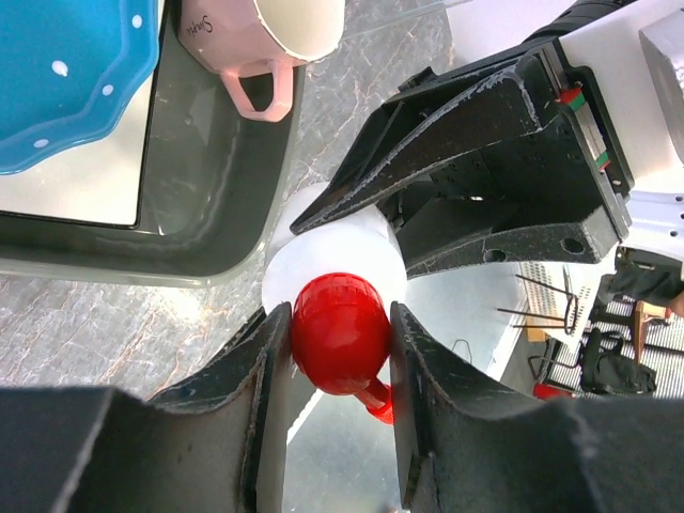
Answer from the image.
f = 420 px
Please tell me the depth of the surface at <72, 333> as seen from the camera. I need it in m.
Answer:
0.287 m
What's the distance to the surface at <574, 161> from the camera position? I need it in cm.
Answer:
14.5 cm
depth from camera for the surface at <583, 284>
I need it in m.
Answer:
1.049 m
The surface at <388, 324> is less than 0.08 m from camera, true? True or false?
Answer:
false
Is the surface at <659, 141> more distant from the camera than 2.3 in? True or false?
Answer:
true
